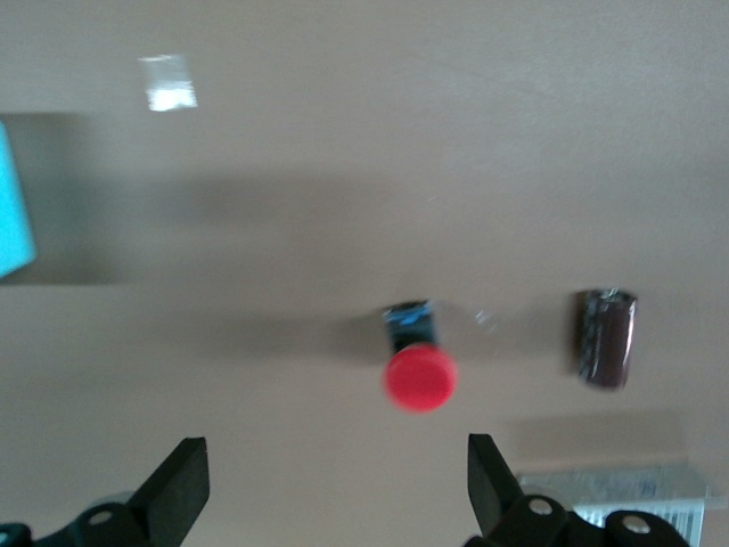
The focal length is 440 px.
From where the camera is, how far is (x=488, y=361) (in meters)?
0.310

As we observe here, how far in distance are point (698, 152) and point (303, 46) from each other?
244mm

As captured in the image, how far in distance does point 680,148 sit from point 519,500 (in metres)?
0.255

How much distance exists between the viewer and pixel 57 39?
0.838ft

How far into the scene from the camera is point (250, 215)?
0.283 meters

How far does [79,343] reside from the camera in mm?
313

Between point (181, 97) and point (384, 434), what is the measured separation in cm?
26.6

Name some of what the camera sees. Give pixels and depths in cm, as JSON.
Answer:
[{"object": "red button", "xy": [420, 377], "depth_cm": 23.1}]

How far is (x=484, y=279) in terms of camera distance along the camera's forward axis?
292 mm

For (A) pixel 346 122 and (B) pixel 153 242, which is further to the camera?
(B) pixel 153 242

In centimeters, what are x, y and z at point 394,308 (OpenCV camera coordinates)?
(1.8, 2.0, 29.9)

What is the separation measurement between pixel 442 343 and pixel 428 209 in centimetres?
9.4

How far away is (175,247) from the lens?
0.290m

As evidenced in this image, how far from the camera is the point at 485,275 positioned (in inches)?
11.45

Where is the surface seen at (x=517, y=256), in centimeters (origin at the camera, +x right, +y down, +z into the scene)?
(9.7, -1.4, 28.7)

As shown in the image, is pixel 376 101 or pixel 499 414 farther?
pixel 499 414

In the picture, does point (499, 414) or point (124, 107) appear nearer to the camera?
point (124, 107)

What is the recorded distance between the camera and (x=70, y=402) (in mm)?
328
